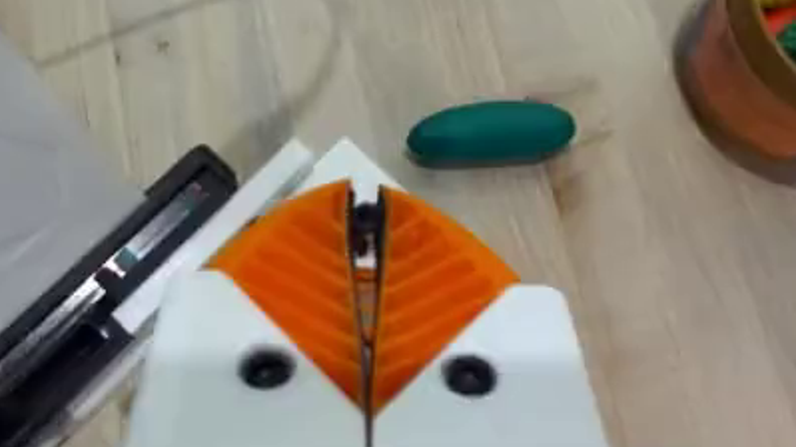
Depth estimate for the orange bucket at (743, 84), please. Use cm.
~37.0cm
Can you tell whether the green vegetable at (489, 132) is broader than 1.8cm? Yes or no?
yes
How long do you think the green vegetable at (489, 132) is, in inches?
~3.6in
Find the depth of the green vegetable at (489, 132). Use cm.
~39.4cm
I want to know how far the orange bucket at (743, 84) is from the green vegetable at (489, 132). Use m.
~0.128m
